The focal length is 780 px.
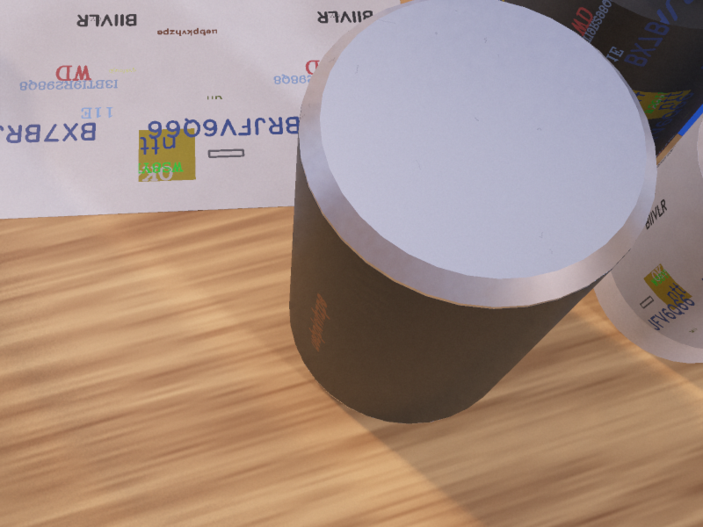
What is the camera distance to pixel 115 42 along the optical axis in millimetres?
288

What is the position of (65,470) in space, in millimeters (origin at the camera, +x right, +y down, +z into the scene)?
(-83, 60, 227)

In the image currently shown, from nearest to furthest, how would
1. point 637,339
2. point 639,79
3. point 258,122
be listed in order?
point 639,79
point 637,339
point 258,122

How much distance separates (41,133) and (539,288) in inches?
7.73

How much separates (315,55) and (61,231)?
11.3 centimetres

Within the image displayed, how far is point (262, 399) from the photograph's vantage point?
0.788ft

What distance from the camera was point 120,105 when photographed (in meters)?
0.28

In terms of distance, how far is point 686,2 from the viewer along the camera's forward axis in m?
0.20

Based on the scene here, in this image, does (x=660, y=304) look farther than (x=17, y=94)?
No

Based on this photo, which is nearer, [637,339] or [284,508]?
[284,508]

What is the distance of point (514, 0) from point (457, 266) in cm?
12.9

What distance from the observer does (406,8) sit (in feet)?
0.54

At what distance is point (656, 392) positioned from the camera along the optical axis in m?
0.25

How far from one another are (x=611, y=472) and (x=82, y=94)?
0.22 metres

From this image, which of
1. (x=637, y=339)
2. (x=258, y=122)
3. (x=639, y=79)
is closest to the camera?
(x=639, y=79)

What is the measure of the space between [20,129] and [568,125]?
0.641 feet

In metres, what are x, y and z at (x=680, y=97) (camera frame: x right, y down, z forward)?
(0.097, -0.049, 0.231)

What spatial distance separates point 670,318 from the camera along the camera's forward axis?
0.24 meters

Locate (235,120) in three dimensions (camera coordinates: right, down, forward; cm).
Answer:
(-4.1, -5.1, 27.9)

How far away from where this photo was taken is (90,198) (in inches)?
10.31

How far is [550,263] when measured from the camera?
0.14m

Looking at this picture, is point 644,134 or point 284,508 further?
point 284,508

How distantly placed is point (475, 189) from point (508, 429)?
0.12m
